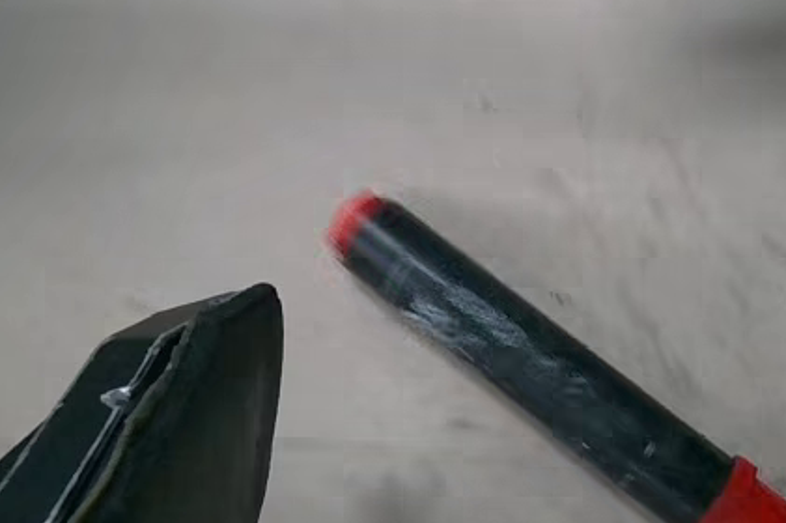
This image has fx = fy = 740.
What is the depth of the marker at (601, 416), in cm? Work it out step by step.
Physical size ≈ 1.7 cm
Edges: (573, 453), (630, 379)
Size in the image = √((630 − 573)² + (453 − 379)²) = 93 px
Depth = focal length × physical size / size in the image = 740 × 1.7 / 93 = 13.5 cm
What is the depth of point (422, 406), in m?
0.145
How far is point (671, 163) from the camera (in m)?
0.170
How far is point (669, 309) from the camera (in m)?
0.154
